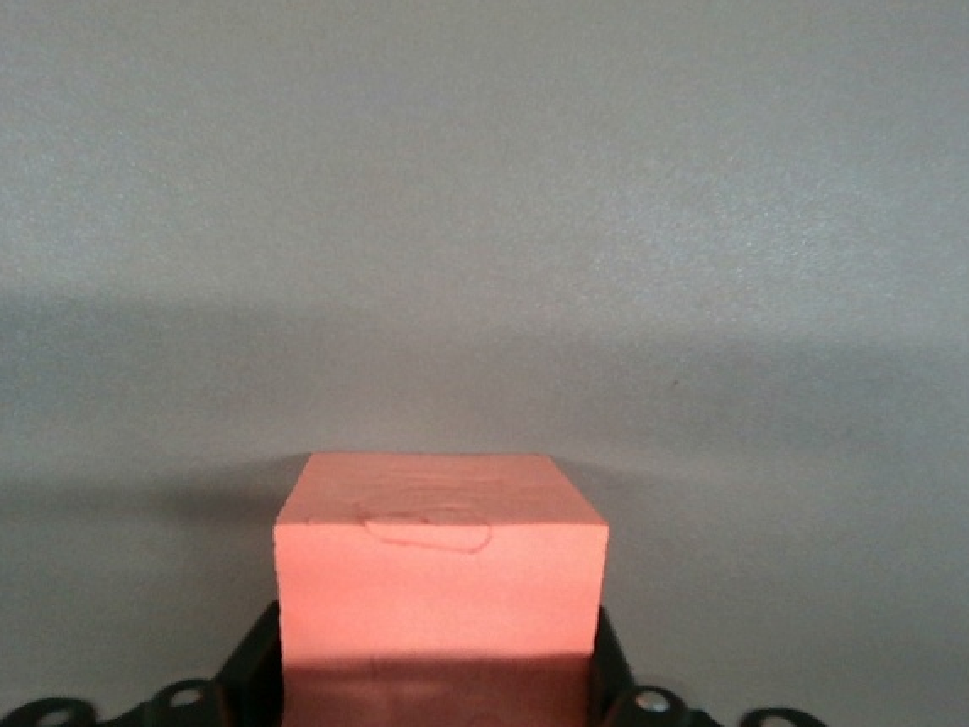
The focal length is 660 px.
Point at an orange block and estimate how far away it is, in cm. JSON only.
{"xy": [442, 575], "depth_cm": 12.3}
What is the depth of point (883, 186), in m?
0.173
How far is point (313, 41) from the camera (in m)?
0.153
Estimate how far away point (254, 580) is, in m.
0.172
